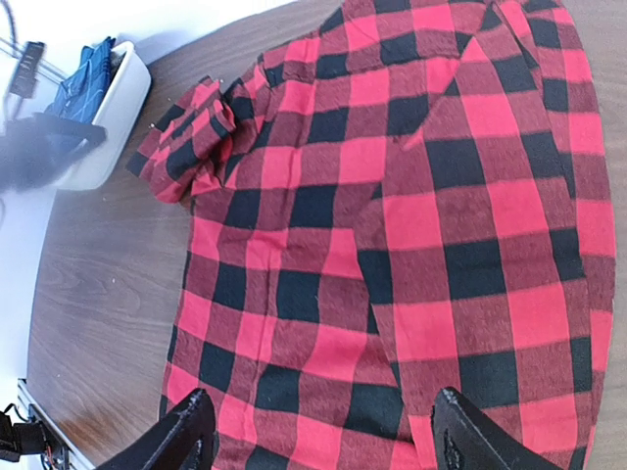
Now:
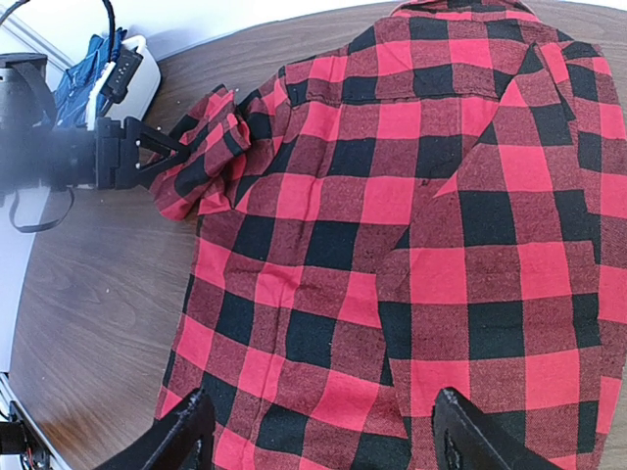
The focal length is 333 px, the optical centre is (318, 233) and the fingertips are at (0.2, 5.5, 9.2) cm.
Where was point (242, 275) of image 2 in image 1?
[233, 245]
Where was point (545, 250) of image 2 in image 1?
[515, 188]
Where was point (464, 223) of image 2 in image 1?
[433, 170]
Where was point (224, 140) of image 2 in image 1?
[211, 124]
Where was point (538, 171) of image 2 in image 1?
[503, 117]
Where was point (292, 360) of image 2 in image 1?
[283, 319]
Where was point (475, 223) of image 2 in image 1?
[443, 169]
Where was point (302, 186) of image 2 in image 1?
[283, 157]
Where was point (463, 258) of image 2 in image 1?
[435, 201]
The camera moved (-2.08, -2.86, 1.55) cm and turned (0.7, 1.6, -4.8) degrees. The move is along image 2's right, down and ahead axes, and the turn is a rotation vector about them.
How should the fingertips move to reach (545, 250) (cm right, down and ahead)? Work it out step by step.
In image 1: (515, 188)
Lens distortion: too large to triangulate
Depth: about 19.0 cm
Right of the camera: about 15.4 cm
Down from the camera: about 1.2 cm
Offset = (right, down, depth) - fingertips = (15.4, 1.2, 19.0) - (0.2, 5.5, 9.2) = (15.2, -4.3, 9.8) cm
Between the fingers? no
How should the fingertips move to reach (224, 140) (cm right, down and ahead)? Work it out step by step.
In image 1: (211, 124)
Lens distortion: too large to triangulate
Depth: about 28.8 cm
Right of the camera: about -8.5 cm
Down from the camera: about -8.5 cm
Offset = (right, down, depth) - fingertips = (-8.5, -8.5, 28.8) - (0.2, 5.5, 9.2) = (-8.7, -14.0, 19.6) cm
Between the fingers? no
